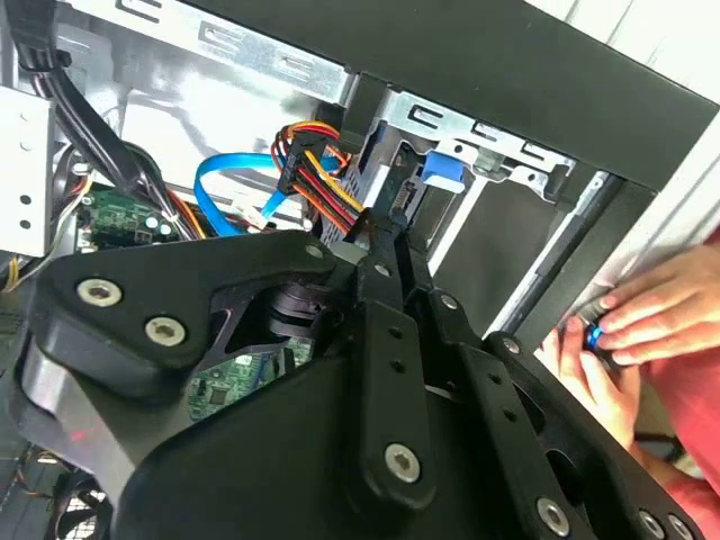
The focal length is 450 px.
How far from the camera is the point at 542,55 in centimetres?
14.3

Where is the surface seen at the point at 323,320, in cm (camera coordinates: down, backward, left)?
(1.3, -11.2, 0.9)

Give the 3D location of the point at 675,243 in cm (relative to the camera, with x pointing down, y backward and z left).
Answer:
(-2.4, -43.7, -31.5)

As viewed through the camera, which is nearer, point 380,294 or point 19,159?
point 380,294

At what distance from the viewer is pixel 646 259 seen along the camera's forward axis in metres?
0.443

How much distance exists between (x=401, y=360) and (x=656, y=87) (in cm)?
14.5

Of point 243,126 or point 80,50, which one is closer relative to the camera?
point 80,50

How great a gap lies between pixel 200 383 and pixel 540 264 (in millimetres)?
334

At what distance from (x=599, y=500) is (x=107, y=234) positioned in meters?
0.336

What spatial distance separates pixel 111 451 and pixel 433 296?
0.088m

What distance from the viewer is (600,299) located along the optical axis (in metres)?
0.457

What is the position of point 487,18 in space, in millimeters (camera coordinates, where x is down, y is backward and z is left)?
(-76, -135, -40)

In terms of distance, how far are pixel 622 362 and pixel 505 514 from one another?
17.11 inches

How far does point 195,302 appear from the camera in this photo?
3.03 inches

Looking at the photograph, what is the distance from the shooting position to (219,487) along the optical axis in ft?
0.183

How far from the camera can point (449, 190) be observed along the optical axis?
179mm

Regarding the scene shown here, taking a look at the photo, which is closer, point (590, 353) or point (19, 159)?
point (19, 159)

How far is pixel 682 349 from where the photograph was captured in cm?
40.5

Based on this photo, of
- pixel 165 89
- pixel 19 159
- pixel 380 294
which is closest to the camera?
pixel 380 294

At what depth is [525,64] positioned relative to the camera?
0.472 feet

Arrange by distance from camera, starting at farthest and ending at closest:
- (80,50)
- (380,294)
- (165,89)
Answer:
1. (165,89)
2. (80,50)
3. (380,294)

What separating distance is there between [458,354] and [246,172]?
26.6cm

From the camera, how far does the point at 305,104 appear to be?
1.011 ft
